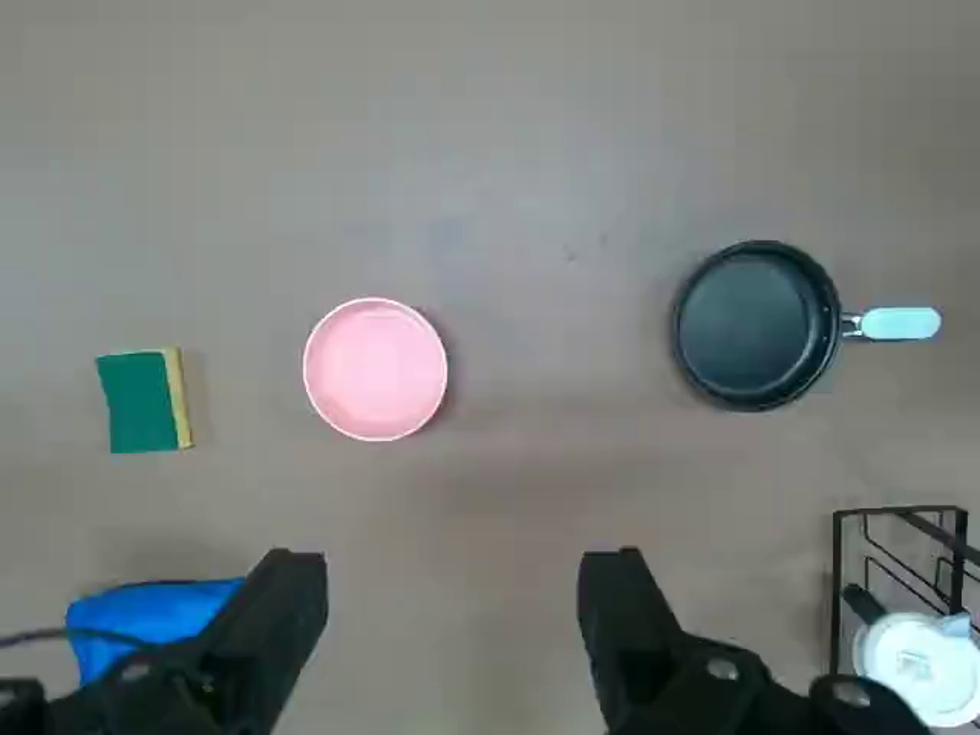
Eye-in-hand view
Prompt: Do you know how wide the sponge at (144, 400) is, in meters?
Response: 0.073

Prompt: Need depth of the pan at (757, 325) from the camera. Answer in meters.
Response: 0.589

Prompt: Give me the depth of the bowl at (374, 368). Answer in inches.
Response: 23.1

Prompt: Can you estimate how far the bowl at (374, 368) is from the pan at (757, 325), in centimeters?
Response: 38.3

